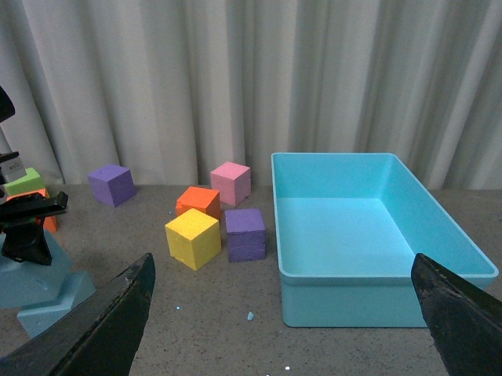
- Which way is the nicked blue block at (35, 317), left or right of the gripper jaws?
= left
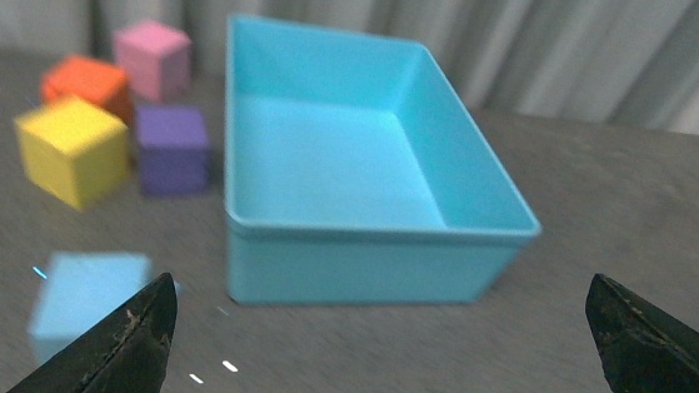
- Which way is the nicked blue block at (86, 284), left or right of the gripper jaws?
= left
